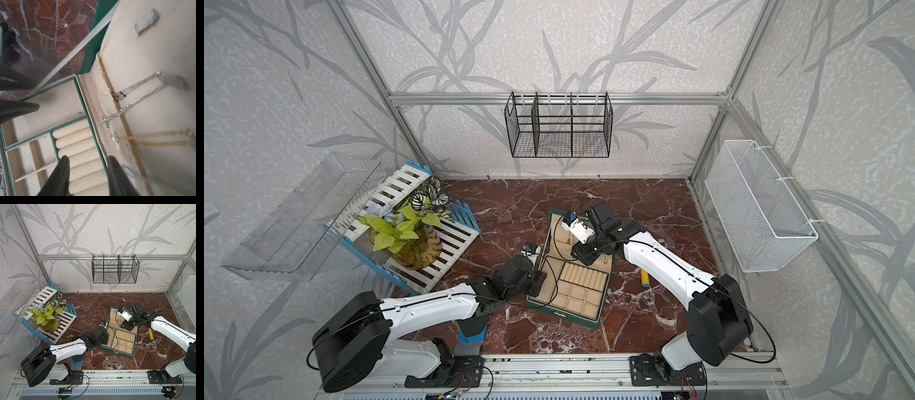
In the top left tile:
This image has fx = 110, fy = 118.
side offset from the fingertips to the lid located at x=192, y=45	Right 2.2 in.
